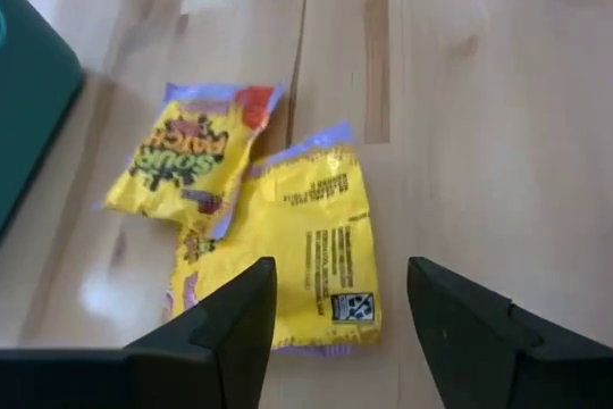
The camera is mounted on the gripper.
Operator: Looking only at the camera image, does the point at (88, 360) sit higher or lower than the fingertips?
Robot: lower
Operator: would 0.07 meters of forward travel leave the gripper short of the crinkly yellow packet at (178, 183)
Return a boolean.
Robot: false
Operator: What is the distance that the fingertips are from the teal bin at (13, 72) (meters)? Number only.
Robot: 0.206
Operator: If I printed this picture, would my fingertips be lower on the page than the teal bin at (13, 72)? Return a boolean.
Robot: true
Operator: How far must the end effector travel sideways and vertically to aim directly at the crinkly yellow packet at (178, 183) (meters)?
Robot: left by 0.062 / up by 0.015
